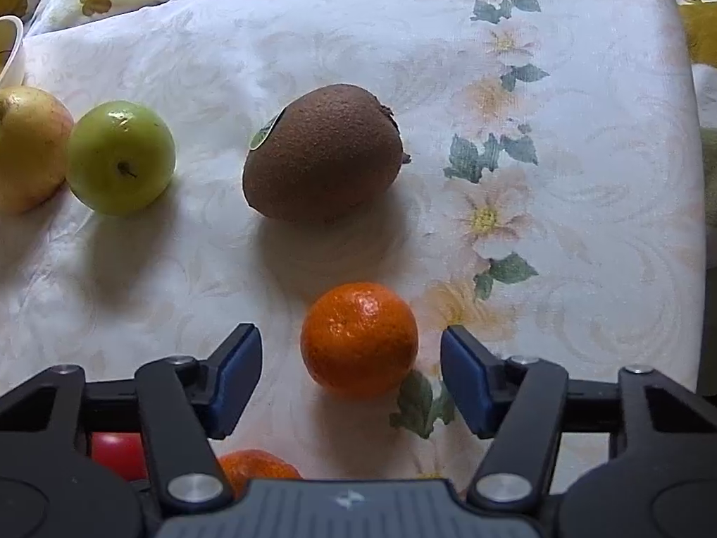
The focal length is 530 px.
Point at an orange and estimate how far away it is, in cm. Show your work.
Position in the image: (359, 330)
Edge pixels: (301, 340), (418, 340)
Apparent span = 418 - 301 = 117 px
True span ~ 3.5 cm
Depth = focal length * true span / apparent span = 530 * 3.5 / 117 = 15.9 cm
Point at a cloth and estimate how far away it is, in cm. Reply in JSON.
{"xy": [543, 215], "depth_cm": 18.0}
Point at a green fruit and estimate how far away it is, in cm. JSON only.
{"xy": [120, 148], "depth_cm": 20.7}
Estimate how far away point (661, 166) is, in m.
0.167
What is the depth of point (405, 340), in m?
0.150
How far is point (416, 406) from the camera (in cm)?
16.0
